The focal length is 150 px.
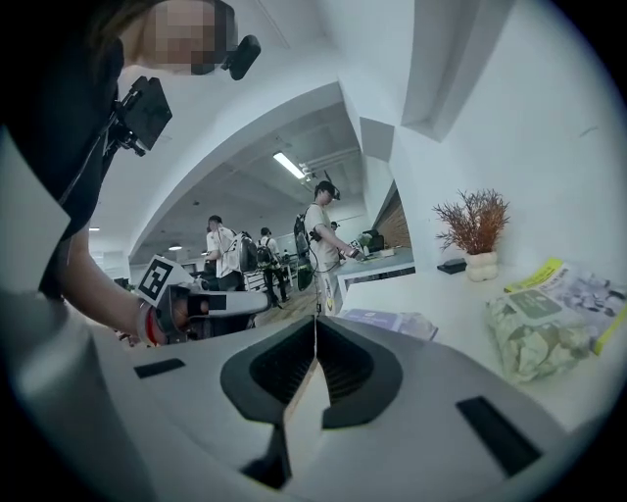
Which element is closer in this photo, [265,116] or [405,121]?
[405,121]

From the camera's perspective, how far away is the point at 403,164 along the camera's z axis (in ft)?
2.20

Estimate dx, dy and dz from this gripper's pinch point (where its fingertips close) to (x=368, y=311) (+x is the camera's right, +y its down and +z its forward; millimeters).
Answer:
(95, 54, 122)

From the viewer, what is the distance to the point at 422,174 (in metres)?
0.55

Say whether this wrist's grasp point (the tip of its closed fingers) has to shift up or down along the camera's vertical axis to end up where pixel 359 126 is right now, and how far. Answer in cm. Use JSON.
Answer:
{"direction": "up", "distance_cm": 81.6}

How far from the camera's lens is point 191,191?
2.96 m

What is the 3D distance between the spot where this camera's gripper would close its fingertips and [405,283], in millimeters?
520

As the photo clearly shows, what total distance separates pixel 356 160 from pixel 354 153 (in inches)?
21.90

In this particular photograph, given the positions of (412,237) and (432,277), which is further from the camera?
(412,237)

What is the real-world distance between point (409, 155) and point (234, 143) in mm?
1505

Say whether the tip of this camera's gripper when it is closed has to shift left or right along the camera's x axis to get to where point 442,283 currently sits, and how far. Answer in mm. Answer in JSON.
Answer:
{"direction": "right", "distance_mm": 418}

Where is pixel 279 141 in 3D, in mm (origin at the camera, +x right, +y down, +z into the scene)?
(-699, -2028, 2428)

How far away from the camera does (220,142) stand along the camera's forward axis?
1117 mm

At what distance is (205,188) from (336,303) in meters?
4.02

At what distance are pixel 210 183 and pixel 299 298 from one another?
3493 mm

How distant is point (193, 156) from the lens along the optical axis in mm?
1296

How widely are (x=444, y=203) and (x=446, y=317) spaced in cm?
53.2

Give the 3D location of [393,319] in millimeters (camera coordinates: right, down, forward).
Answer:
(112, 104, 188)

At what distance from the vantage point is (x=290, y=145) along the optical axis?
101.00 inches

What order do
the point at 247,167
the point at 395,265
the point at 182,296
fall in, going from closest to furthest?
the point at 182,296, the point at 395,265, the point at 247,167

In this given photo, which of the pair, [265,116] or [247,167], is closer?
[265,116]

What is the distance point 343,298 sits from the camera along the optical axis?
1166 millimetres

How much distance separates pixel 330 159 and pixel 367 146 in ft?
7.71

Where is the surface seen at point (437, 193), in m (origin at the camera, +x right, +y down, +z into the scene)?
(0.540, -0.240, 0.526)

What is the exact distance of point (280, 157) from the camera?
2.54 metres

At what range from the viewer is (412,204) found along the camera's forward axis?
2.346 feet

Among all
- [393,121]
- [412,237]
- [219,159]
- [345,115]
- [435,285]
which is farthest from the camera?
[345,115]
